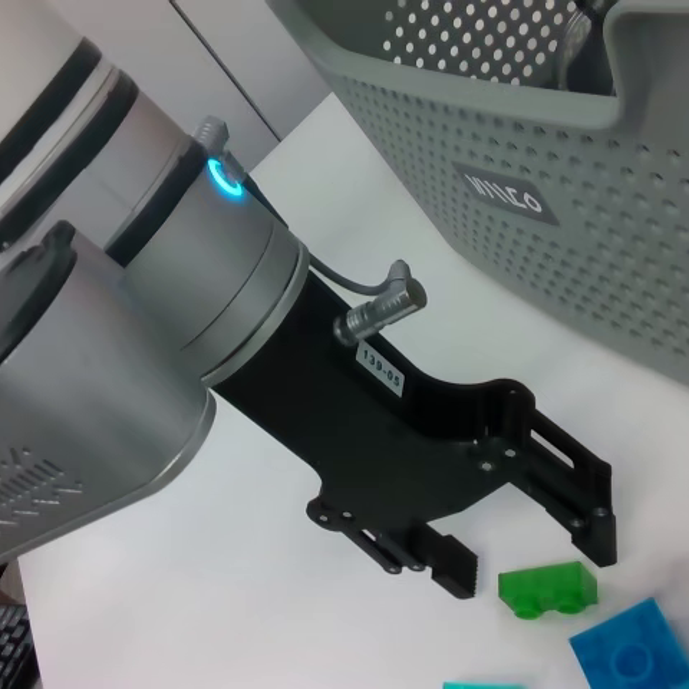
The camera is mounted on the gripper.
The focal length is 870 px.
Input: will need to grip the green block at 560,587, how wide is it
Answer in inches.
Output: ~0.6 inches
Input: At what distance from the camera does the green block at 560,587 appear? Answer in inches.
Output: ~12.0 inches
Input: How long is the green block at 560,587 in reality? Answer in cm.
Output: ~3.3 centimeters
